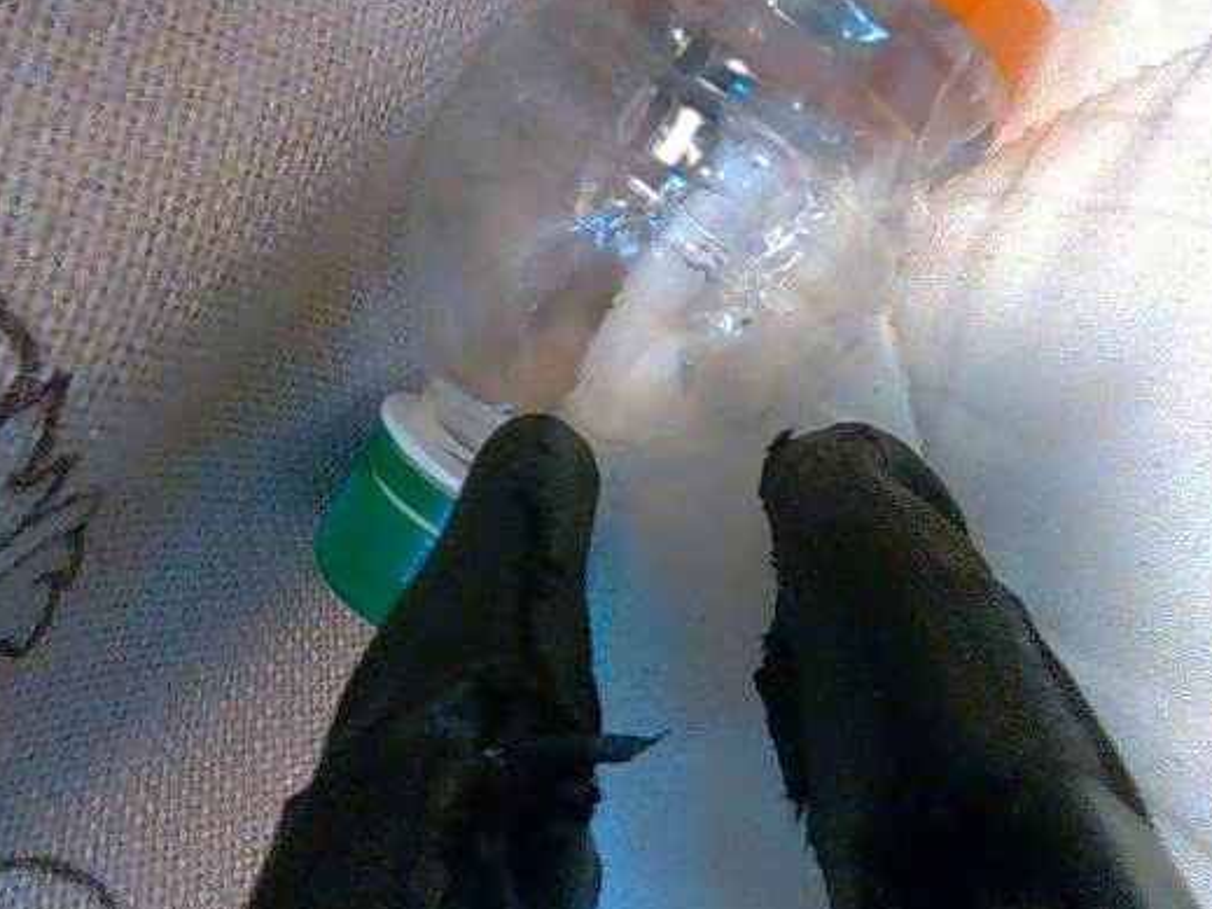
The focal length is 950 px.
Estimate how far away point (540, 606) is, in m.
0.072
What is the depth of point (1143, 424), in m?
0.090
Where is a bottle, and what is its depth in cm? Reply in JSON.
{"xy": [671, 169], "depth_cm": 9.2}
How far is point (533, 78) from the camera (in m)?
0.097
